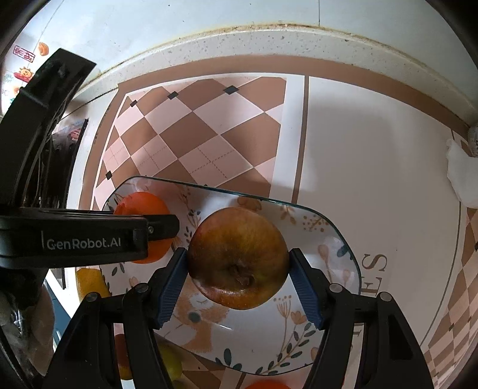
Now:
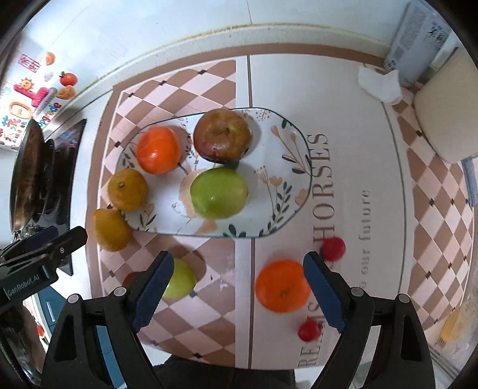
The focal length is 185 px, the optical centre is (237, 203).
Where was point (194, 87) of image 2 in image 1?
[215, 116]
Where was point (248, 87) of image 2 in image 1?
[300, 141]
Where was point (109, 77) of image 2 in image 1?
[113, 73]
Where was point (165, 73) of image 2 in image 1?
[179, 80]
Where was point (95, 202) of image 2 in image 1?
hidden
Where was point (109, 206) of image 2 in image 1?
hidden
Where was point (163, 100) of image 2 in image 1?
[168, 126]
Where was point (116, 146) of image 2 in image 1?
[107, 177]
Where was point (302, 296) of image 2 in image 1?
out of view
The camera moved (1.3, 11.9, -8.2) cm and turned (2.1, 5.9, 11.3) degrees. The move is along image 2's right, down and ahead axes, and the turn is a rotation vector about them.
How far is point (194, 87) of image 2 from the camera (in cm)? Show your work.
Same point in image 1: (215, 116)
Lens distortion: too large to triangulate
Depth by eye ≈ 26.3 cm
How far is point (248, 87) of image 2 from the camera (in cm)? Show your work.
Same point in image 1: (300, 141)
Lens distortion: too large to triangulate
Depth by eye ≈ 24.5 cm
